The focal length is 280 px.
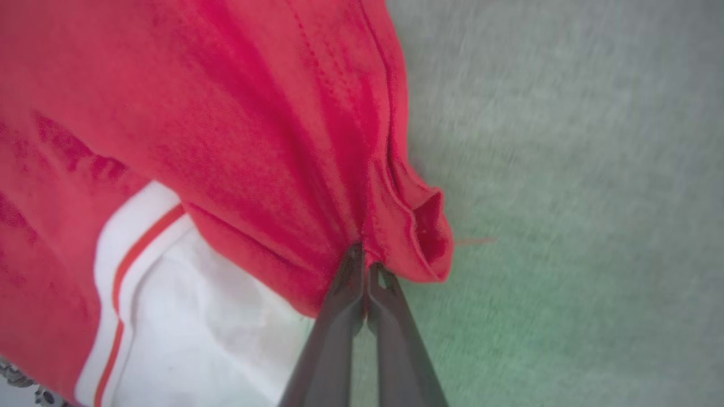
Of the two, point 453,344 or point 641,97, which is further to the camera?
point 453,344

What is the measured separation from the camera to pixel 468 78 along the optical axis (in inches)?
2.81

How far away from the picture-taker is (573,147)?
7.2 cm

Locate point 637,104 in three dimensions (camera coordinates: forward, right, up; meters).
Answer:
(0.068, 0.070, 0.025)

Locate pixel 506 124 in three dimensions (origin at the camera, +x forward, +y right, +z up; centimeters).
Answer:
(7.2, 3.8, 2.0)

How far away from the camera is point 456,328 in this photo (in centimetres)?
8.8

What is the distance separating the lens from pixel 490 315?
0.085 metres

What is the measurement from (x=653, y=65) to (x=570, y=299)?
0.065 metres

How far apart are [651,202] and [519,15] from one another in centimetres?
6.1

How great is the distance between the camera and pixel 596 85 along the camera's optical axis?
68mm

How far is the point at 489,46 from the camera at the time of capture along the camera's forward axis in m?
0.069

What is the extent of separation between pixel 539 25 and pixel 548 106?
0.77 inches

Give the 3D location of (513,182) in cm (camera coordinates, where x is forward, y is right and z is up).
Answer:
(7.5, 4.1, 0.5)

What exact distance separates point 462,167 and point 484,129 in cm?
1.1

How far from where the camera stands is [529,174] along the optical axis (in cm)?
7.4

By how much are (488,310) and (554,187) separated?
40mm

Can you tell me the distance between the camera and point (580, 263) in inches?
3.06

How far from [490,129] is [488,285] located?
0.045 m

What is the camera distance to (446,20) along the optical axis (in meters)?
0.069

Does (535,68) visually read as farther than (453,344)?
No
